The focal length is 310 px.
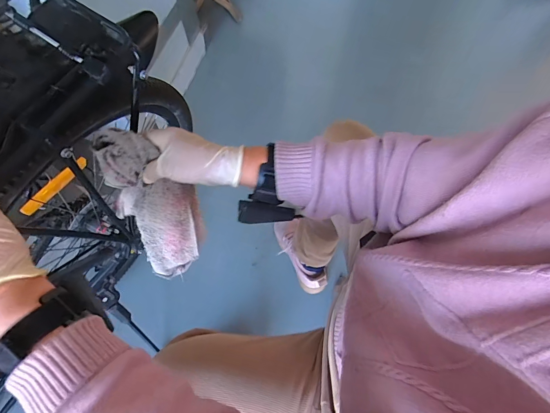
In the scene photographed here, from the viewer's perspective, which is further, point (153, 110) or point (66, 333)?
point (153, 110)

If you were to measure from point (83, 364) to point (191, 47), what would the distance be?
54.21 inches

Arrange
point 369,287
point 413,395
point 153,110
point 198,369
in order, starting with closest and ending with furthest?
1. point 413,395
2. point 369,287
3. point 198,369
4. point 153,110

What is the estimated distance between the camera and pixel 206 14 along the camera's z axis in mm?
1487

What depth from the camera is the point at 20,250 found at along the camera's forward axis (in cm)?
24.1

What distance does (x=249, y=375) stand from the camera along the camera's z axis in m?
0.419

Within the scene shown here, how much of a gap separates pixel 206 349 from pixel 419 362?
1.002 feet

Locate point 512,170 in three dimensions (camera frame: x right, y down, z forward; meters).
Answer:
(0.156, -0.024, 0.204)

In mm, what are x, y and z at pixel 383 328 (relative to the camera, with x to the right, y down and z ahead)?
(101, 113, 290)

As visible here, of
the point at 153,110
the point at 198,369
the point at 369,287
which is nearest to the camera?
the point at 369,287

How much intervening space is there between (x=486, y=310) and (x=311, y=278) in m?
0.658

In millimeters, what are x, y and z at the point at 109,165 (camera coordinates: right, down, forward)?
(-197, -48, 369)

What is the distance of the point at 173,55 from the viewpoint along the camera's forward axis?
1.305 m

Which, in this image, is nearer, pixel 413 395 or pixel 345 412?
pixel 413 395

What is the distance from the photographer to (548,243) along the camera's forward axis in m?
0.191

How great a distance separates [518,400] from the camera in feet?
0.598

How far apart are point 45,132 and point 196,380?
0.327 meters

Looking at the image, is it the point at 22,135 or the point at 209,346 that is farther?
the point at 209,346

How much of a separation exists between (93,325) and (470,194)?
30.3 centimetres

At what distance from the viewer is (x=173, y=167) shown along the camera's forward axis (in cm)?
35.0

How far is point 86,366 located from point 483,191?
0.307m

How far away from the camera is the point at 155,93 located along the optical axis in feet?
1.785

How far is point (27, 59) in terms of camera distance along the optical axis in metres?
0.311
